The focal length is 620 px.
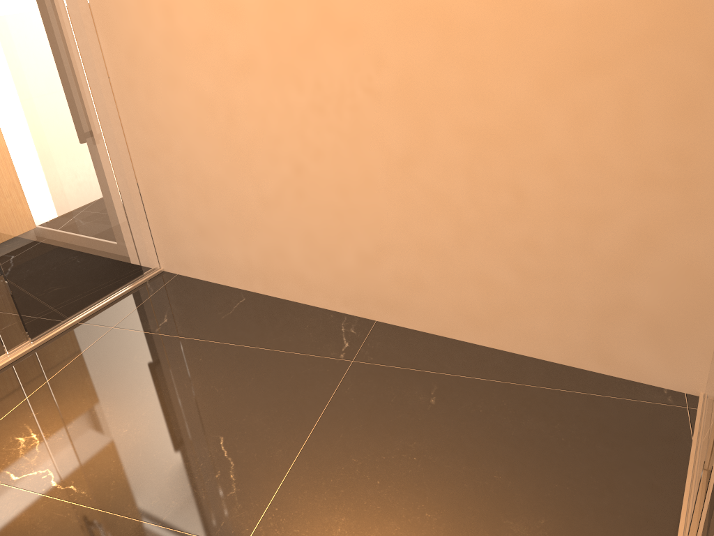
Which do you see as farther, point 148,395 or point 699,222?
point 148,395

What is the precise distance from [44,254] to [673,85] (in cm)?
283

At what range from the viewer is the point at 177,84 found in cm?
301

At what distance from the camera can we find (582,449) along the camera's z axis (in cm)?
217

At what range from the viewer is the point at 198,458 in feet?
7.55

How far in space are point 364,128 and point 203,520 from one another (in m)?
1.61

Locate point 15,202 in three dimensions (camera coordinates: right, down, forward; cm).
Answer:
(-160, -31, 290)

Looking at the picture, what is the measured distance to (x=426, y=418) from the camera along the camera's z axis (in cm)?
238

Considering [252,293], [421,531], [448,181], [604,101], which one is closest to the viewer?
[421,531]

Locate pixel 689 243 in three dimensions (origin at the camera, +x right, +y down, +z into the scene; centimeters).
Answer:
(114, -8, 212)

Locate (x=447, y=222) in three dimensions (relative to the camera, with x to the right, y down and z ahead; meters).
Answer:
(0.38, -0.19, 2.57)

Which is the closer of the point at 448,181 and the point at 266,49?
the point at 448,181

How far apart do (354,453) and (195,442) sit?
63cm

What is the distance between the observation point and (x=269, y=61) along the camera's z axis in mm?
2671

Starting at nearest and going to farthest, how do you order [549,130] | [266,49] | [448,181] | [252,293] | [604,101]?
[604,101]
[549,130]
[448,181]
[266,49]
[252,293]

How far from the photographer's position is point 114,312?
3.35 metres

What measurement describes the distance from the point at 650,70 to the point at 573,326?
1017 millimetres

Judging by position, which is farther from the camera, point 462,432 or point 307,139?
point 307,139

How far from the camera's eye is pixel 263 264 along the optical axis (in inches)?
129

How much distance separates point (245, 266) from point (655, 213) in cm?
205

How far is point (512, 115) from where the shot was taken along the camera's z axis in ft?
7.34

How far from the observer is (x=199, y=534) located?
1998 millimetres

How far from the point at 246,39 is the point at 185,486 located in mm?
1837
